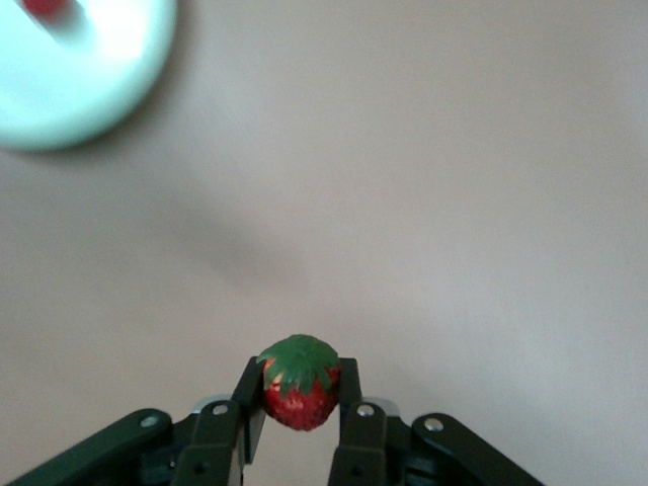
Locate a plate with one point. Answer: [91, 87]
